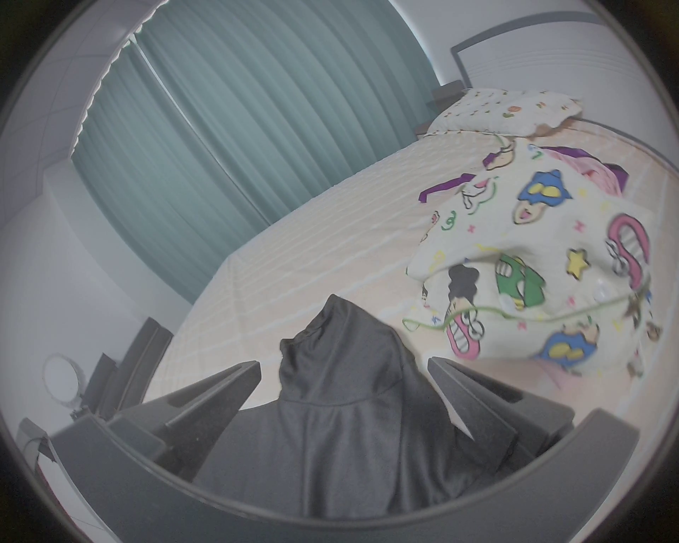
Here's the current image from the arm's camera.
How much distance separates the camera from point (453, 286)?
5.4 inches
How much distance separates the camera from point (372, 242)?
14.3 inches
How much distance separates the camera from point (208, 256)?
63.4 inches
How much distance separates the camera from point (428, 285)?
6.6 inches
How much distance separates the camera from point (215, 170)?
45.1 inches
How much distance separates the camera from point (335, 175)?
49.4 inches
